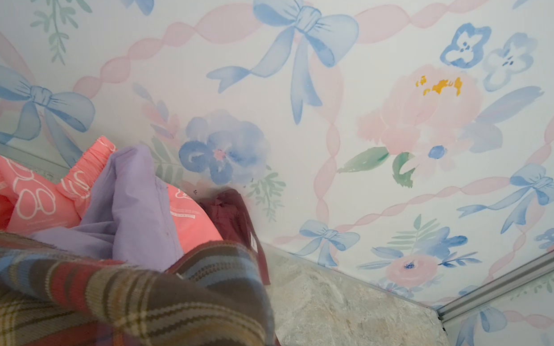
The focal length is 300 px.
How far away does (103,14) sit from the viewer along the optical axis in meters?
0.365

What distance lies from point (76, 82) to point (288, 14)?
0.305 metres

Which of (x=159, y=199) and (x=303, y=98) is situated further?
(x=303, y=98)

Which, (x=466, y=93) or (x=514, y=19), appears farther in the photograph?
(x=466, y=93)

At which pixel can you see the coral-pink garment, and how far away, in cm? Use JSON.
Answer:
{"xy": [18, 204], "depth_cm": 24.5}

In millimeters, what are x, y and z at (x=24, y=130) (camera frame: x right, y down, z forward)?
(-397, -62, 444)

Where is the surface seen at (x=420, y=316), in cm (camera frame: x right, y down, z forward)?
(37.4, 35.7, 79.8)

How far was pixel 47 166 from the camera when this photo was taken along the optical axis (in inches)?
18.47

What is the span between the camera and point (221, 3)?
1.232ft

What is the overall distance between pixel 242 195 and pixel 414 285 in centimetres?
55.7

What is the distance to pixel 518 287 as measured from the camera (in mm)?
796

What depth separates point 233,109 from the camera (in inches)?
18.16

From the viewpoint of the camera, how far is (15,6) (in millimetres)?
348

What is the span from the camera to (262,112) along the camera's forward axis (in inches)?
18.49

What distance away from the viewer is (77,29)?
371mm

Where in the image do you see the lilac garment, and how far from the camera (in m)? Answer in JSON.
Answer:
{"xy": [129, 214], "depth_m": 0.291}

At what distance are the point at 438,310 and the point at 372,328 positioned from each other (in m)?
0.374

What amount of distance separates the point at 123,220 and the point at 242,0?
0.920 ft

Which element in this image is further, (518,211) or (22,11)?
(518,211)
